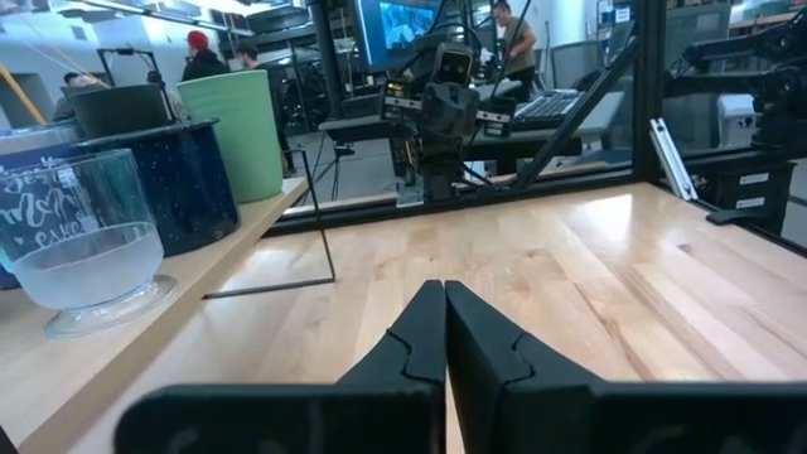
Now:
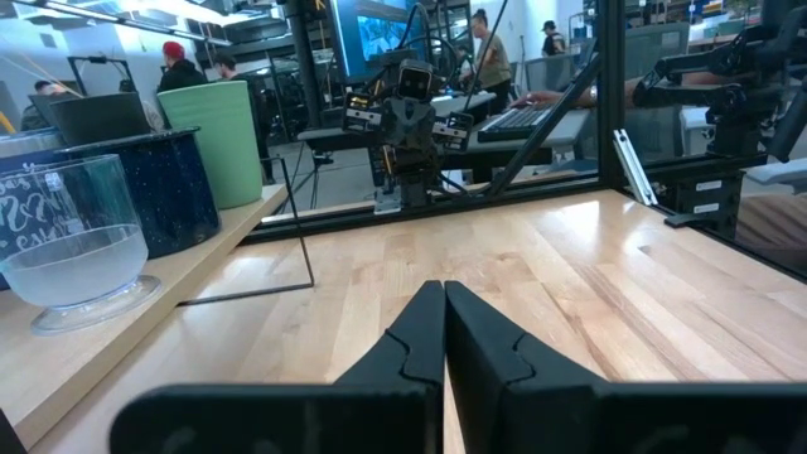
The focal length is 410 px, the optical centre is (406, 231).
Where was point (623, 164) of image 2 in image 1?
[660, 155]
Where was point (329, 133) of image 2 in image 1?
[351, 123]
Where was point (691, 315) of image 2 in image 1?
[742, 323]
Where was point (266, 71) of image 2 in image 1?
[288, 60]
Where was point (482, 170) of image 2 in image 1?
[506, 162]
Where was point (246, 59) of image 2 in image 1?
[268, 49]
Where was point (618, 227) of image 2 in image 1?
[655, 224]
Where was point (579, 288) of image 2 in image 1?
[614, 289]
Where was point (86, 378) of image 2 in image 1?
[96, 390]
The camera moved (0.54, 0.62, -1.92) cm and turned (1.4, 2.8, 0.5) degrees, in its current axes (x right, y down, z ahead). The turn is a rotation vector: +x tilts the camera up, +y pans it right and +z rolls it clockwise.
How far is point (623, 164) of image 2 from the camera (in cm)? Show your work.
In image 1: (660, 155)
Lens distortion: small
Without the rotation = (660, 155) rotated by (-1.4, -2.8, -0.5) degrees = (631, 165)
Disparity in x = 631 - 623 = 8 px, too small to triangulate
Depth by eye: about 70.1 cm
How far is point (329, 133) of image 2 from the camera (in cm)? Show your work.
In image 1: (351, 123)
Lens distortion: small
Without the rotation = (351, 123) rotated by (-1.4, -2.8, -0.5) degrees = (330, 133)
Disparity in x = 330 - 329 = 1 px, too small to triangulate
Depth by eye: about 119.5 cm
